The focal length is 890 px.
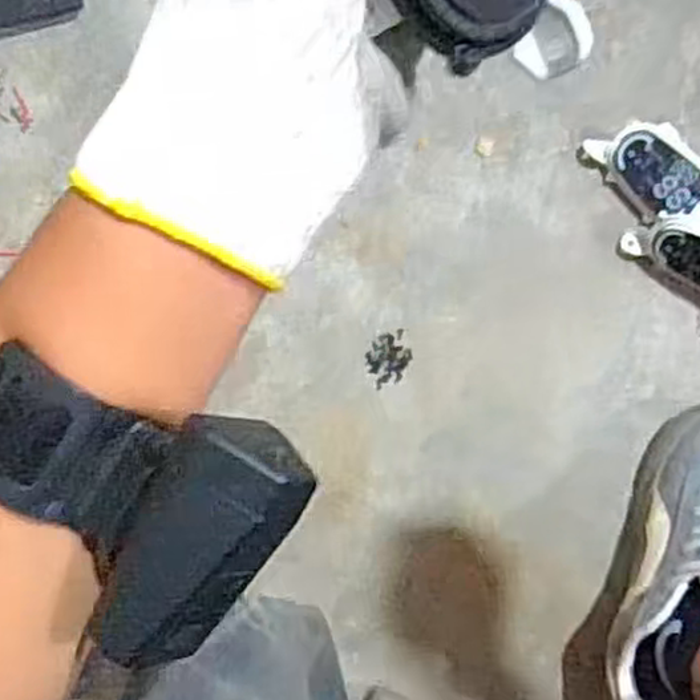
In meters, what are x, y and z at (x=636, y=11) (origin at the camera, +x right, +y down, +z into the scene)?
(0.222, -0.268, 0.788)

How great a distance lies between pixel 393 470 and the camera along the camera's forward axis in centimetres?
75.2

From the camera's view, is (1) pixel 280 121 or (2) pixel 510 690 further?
(2) pixel 510 690

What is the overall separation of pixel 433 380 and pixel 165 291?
55.1 cm

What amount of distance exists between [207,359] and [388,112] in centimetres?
8.3

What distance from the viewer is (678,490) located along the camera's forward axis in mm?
704

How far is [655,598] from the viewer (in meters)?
0.661

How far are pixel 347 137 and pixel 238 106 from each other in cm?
3.3

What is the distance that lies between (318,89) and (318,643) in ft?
1.017

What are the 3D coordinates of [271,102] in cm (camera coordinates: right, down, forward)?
(-2.0, -5.9, 21.9)

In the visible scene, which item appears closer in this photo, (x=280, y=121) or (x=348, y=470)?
(x=280, y=121)

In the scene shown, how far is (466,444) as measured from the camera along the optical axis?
75.7 centimetres

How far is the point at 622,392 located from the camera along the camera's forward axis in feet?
2.498

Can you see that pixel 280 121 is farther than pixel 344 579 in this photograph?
No

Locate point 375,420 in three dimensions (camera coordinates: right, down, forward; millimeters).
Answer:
(17, 61, 756)

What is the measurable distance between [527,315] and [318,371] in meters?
0.176

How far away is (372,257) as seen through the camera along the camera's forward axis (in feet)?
2.511

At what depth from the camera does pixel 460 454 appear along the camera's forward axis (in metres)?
0.757

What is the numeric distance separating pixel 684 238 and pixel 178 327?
1.960ft

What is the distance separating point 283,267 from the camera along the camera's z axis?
24.2 centimetres

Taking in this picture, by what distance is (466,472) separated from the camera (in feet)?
2.476
